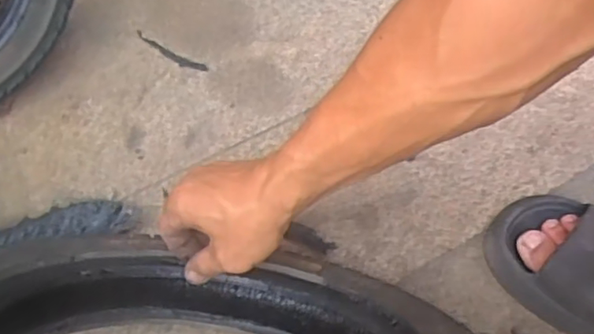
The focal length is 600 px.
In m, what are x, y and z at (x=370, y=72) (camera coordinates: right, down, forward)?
(0.039, -0.051, 0.318)

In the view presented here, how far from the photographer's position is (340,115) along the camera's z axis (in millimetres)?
336

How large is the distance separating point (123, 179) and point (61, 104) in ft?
0.360

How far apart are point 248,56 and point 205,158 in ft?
0.426

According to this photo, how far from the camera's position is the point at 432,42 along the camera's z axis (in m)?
0.283

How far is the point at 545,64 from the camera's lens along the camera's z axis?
0.275 m

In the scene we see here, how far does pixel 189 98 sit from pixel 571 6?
42.8cm

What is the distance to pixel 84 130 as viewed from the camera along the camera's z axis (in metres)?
0.593

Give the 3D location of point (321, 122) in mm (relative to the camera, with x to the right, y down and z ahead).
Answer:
(14, -26, 346)

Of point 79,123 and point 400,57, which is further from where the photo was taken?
point 79,123

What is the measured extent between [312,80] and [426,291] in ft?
0.801

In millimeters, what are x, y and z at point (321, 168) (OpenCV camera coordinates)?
(14, 1, 357)

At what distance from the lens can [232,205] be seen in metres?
0.394

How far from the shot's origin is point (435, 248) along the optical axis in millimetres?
549

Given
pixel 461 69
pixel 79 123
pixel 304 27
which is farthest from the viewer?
pixel 304 27

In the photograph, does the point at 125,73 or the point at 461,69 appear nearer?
the point at 461,69

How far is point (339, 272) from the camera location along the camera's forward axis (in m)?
0.461

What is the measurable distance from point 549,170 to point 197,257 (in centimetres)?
36.3

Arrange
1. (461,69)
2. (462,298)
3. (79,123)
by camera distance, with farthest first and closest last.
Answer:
(79,123)
(462,298)
(461,69)

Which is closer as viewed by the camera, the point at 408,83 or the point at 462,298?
the point at 408,83

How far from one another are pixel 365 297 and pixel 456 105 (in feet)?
0.599

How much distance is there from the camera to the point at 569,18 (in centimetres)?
25.6

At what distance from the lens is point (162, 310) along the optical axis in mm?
455
